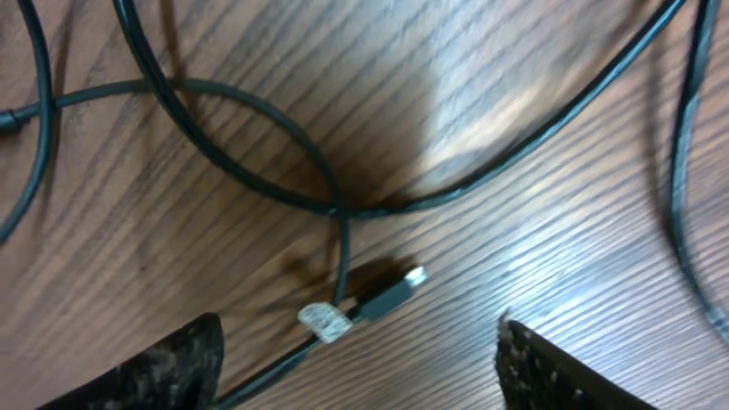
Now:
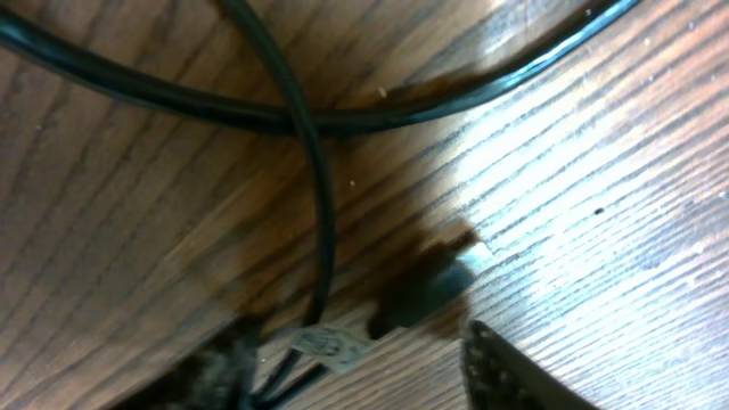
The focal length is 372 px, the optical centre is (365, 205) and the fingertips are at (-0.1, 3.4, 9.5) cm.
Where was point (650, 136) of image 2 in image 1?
[532, 231]
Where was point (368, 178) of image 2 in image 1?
[369, 241]
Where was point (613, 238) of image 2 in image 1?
[515, 293]
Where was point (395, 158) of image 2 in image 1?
[385, 232]
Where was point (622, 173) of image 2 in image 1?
[517, 252]
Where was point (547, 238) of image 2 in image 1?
[473, 289]
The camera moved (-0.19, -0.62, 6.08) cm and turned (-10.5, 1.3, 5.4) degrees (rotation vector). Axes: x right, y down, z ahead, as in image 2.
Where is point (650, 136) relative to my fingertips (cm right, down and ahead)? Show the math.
Match in image 1: (532, 231)
Lens distortion: small
Without the rotation = (532, 231) rotated by (10.5, -1.3, -5.4) degrees = (522, 147)
Shift in x = 522 - 650 = -128 px
Pixels from centre = 522 - 365 = 157 px
Depth = (focal length * move right - pixels from centre * move ahead) / shift = (372 * (-0.19) - 157 * 6.08) / (-128) = (-70.68 - 954.56) / (-128) = -1025.24 / (-128) = 8.0 cm
Right of the camera = (x - centre x) * depth / focal length = (650 - 365) * 8.0 / 372 = 6.1 cm
Down from the camera = (y - centre y) * depth / focal length = (136 - 205) * 8.0 / 372 = -1.5 cm
From the fingertips = (right, down, depth) - fingertips = (6.1, -1.5, 8.0) - (-0.1, 3.4, 9.5) = (6.2, -4.9, -1.5) cm
If I closed now, would that point be between the fingertips? no
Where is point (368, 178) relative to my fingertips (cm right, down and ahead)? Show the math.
Match in image 1: (369, 241)
Lens distortion: small
Without the rotation = (369, 241) rotated by (10.5, -1.3, -5.4) degrees = (361, 173)
Shift in x = 361 - 368 = -7 px, too small to triangulate
Depth ~ 7.8 cm
Right of the camera = (x - centre x) * depth / focal length = (368 - 365) * 7.8 / 372 = 0.1 cm
Down from the camera = (y - centre y) * depth / focal length = (178 - 205) * 7.8 / 372 = -0.6 cm
From the fingertips = (right, down, depth) - fingertips = (0.1, -0.6, 7.8) - (-0.1, 3.4, 9.5) = (0.2, -4.0, -1.7) cm
If I closed now, would that point be between the fingertips? no
